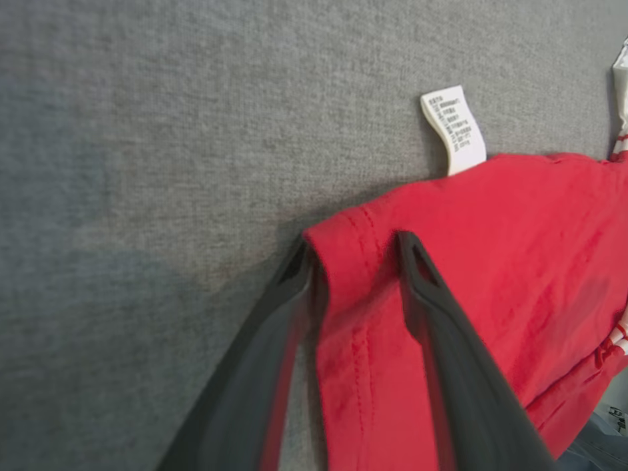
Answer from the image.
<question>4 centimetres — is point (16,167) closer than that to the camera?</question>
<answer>No</answer>
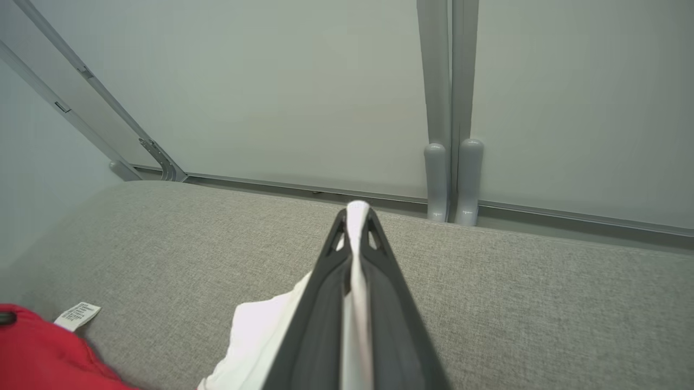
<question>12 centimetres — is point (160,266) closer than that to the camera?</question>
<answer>No</answer>
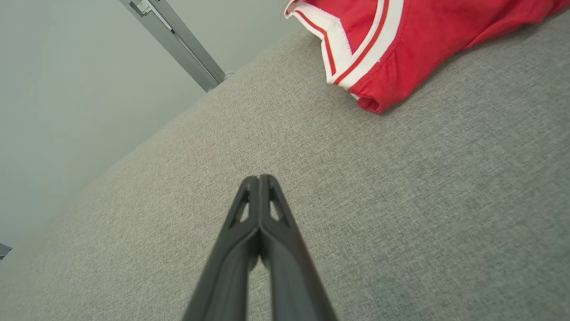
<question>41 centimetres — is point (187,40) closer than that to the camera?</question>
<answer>No</answer>
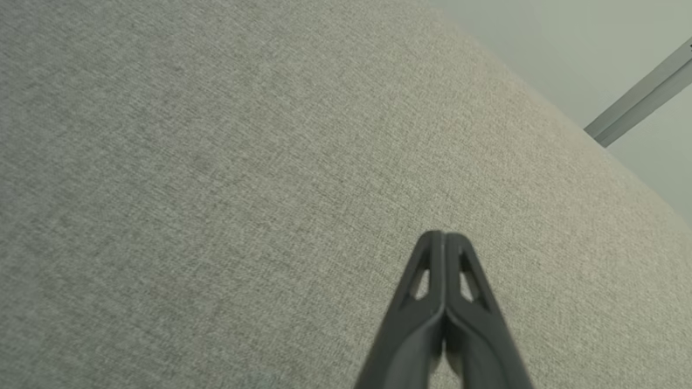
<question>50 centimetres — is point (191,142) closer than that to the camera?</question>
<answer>Yes</answer>
